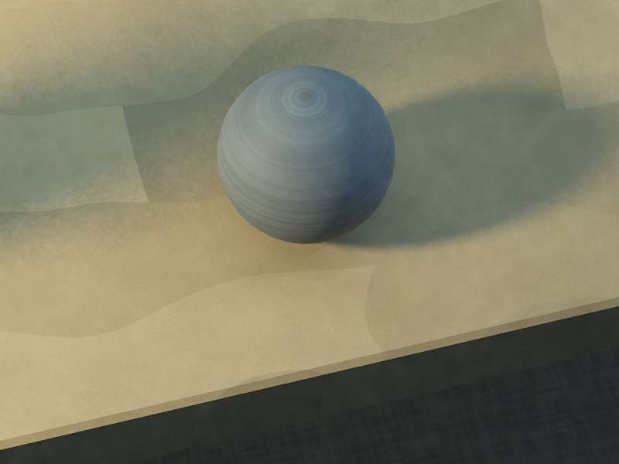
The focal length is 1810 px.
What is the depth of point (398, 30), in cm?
64.5
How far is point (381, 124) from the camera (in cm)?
56.3
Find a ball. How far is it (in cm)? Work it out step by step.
Pixel: (306, 154)
Endpoints: (243, 91), (368, 217)
Apparent size = √((368 - 243)² + (217 - 91)²) = 177 px
True size ≈ 5.6 cm
Depth = focal length · true size / apparent size = 1810 · 5.6 / 177 = 57.3 cm
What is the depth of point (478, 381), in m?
1.40
